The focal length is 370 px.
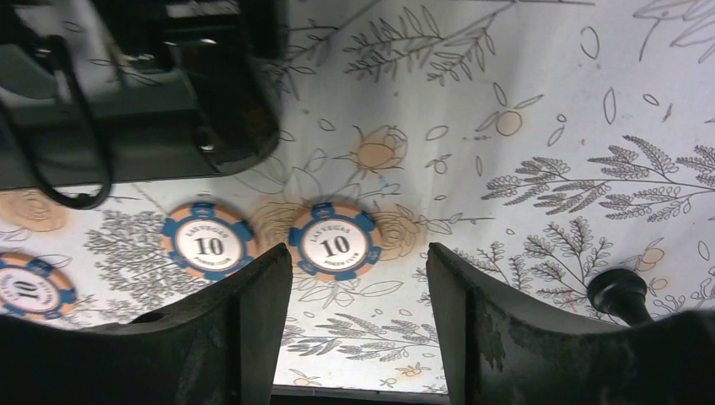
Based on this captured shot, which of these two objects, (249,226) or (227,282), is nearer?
(227,282)

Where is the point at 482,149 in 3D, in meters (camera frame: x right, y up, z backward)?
(0.045, 0.021, -0.135)

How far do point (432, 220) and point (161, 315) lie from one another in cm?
10.5

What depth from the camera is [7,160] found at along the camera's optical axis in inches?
4.41

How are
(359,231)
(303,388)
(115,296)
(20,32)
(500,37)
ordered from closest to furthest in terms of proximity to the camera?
(20,32)
(500,37)
(359,231)
(115,296)
(303,388)

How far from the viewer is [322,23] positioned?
112mm

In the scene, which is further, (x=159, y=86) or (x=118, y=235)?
(x=118, y=235)

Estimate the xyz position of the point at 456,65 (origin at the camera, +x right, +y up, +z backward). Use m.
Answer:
(0.031, 0.046, -0.119)

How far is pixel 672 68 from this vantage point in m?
0.12

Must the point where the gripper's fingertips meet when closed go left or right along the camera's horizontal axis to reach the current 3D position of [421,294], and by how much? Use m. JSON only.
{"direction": "right", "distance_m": 0.030}

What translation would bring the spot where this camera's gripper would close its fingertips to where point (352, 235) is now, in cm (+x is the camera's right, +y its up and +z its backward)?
(-0.3, 0.6, -0.1)

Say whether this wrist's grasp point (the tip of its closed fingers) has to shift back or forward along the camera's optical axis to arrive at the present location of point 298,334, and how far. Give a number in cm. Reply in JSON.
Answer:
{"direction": "forward", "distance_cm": 4.0}

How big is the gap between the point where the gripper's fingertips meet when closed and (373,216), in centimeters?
1.5

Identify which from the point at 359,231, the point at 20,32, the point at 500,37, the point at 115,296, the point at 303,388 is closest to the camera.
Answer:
the point at 20,32

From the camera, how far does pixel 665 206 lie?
14.8 cm

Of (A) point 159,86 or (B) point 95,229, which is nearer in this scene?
(A) point 159,86

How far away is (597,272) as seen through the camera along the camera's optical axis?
0.547 feet

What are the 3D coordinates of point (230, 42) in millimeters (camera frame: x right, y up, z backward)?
(-28, 36, -79)

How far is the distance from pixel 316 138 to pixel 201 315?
0.08 m

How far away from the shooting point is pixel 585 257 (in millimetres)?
162

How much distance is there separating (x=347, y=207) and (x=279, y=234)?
0.03 meters

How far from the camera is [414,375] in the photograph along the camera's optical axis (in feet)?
0.68

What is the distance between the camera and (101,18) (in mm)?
71

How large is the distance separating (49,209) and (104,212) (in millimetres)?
23

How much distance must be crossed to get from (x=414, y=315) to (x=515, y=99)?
0.11m

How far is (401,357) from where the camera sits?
20.0 cm
